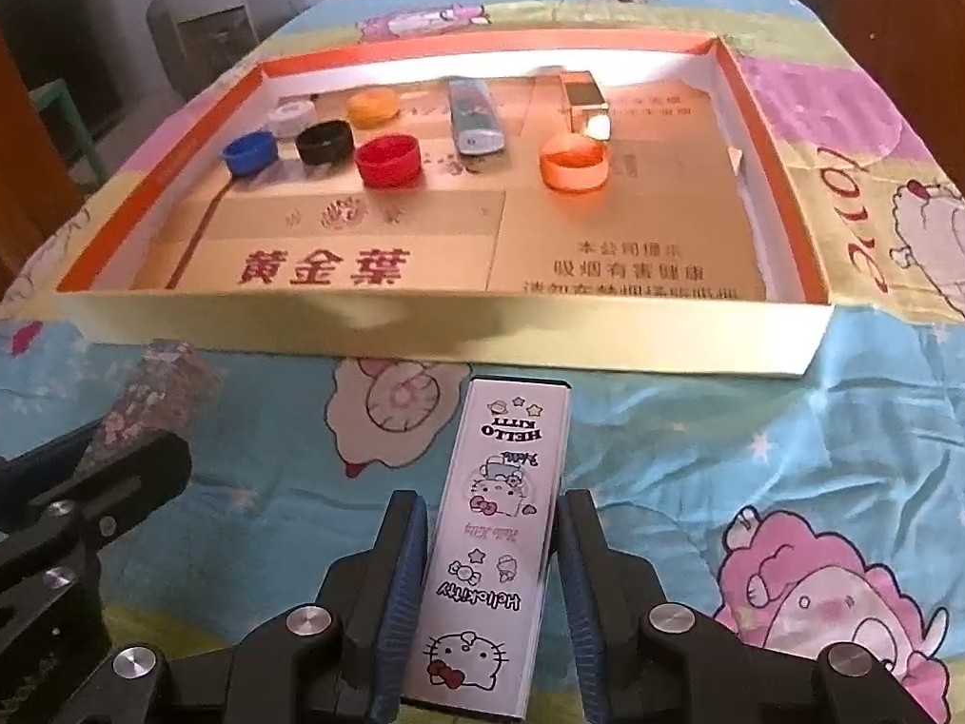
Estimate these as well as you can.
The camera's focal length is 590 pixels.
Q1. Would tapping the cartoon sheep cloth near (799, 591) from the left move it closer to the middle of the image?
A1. No

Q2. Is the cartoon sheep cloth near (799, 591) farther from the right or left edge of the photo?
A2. Left

